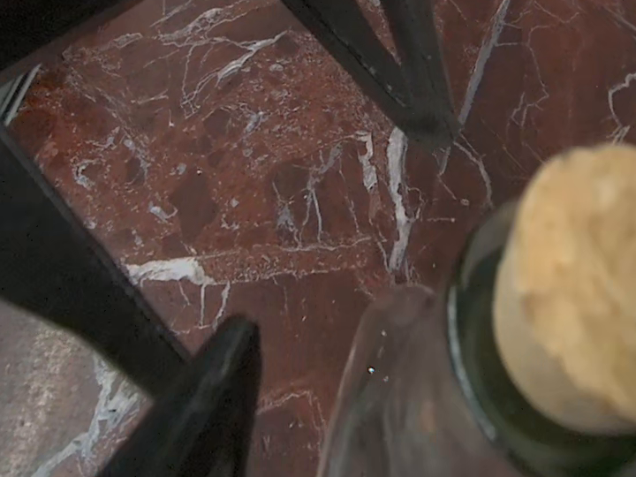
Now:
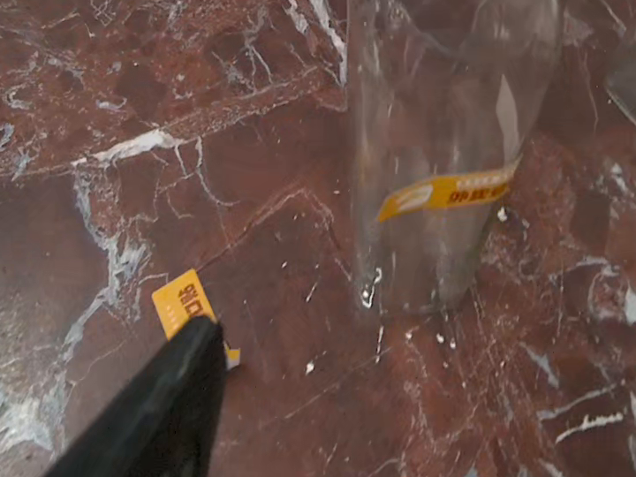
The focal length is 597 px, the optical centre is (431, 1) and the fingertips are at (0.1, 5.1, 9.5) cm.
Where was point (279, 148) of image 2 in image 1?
[301, 329]
